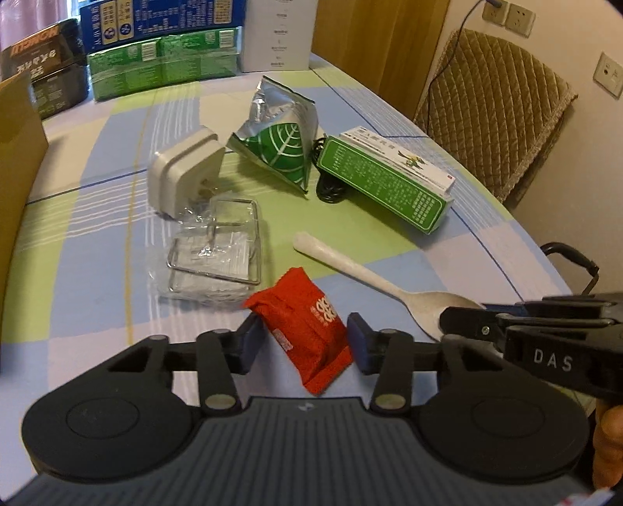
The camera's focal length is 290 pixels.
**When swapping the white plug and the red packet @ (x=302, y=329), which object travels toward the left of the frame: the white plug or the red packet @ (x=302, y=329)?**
the red packet

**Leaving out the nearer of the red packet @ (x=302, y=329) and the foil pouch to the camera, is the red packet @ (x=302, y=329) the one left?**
no

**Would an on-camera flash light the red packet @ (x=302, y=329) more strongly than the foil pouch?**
yes

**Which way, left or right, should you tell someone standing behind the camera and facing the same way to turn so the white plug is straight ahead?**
left

